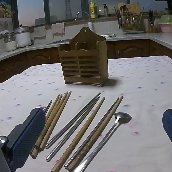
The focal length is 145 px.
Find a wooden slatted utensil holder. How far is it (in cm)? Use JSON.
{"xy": [84, 62], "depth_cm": 44.2}
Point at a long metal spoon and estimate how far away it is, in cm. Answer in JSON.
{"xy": [100, 144], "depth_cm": 21.1}
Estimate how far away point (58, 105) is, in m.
0.343
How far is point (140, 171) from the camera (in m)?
0.150
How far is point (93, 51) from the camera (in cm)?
41.9
